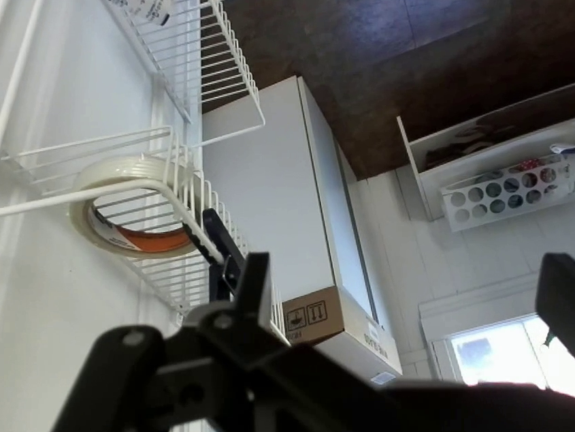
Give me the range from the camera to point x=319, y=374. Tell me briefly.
0.090 meters.

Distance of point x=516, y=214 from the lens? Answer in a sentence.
Point x=516, y=214 sits about 1.612 meters away.

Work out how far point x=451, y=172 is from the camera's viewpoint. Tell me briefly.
About 1.659 meters.

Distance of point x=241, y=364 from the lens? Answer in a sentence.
The camera is 0.098 meters from point x=241, y=364.

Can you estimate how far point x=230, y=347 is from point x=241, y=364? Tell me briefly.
Estimated: 0.009 meters.

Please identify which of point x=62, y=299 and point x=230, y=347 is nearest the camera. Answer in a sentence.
Point x=230, y=347 is closer.

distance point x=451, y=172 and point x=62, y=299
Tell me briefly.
Estimated: 1.491 meters.

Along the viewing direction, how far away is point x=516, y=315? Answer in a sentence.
Its depth is about 1.559 meters.

